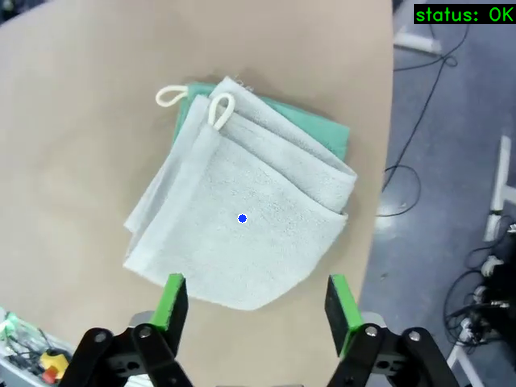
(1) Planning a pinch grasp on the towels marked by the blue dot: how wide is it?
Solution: Approx. 6.8 inches
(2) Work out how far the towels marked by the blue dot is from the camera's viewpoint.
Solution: Approx. 10.3 inches
